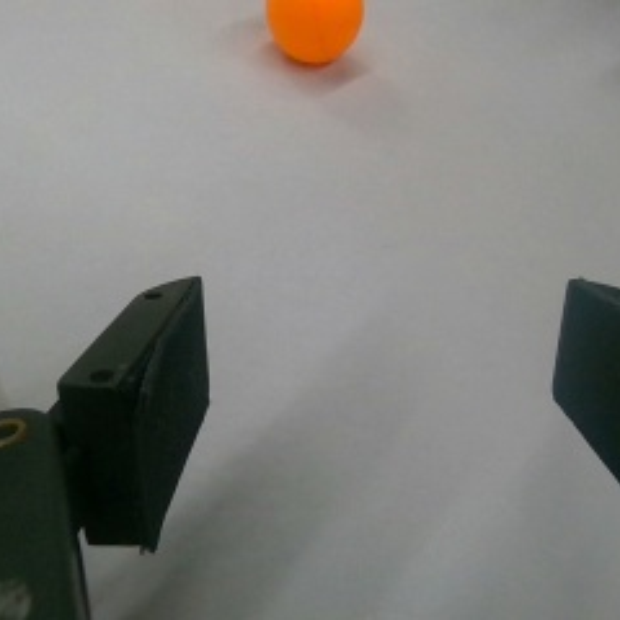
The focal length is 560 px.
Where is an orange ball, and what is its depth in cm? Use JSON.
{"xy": [308, 40], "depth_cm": 22.2}
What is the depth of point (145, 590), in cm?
11.7
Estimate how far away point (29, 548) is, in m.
0.050
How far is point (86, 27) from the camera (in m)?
0.230
